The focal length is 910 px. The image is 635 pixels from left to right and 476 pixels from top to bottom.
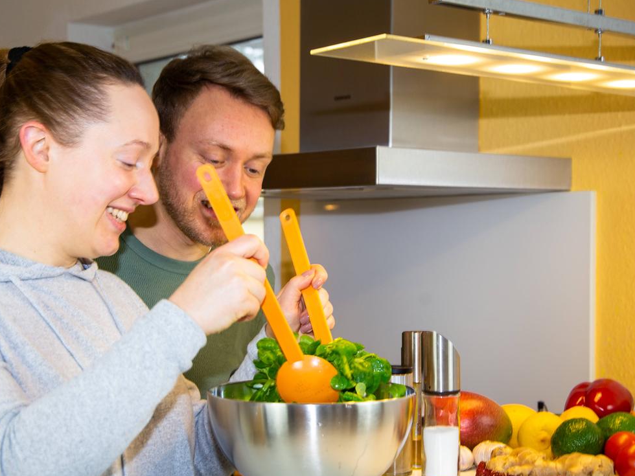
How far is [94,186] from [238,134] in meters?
0.61

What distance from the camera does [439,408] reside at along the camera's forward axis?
1.20 metres

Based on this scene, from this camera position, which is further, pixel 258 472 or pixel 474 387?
pixel 474 387

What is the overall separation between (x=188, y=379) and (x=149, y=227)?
30 centimetres

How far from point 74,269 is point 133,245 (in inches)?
21.0

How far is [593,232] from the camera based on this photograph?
73.2 inches

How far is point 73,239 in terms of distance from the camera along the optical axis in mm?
1072

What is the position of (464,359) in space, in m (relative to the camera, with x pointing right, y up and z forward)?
(0.34, -0.28, 2.09)

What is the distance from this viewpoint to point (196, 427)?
130 cm

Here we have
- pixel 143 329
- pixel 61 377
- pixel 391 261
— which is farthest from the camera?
pixel 391 261

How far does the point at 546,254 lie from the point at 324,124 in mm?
561

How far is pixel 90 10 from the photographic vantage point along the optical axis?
316 centimetres

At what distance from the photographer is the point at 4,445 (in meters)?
0.83

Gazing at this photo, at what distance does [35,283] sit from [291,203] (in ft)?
4.92

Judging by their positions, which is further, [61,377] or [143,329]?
[61,377]

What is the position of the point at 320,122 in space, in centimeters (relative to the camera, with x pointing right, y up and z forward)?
(1, 26, 205)

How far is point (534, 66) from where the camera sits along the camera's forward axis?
1342mm

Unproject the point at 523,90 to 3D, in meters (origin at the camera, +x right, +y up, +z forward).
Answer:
(0.46, 0.33, 2.02)

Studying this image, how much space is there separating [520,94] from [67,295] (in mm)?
1239

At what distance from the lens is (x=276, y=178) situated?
6.07 feet

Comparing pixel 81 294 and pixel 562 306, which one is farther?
pixel 562 306

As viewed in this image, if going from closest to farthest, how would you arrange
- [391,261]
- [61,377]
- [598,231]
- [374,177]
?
[61,377] < [374,177] < [598,231] < [391,261]

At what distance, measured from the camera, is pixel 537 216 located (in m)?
1.95
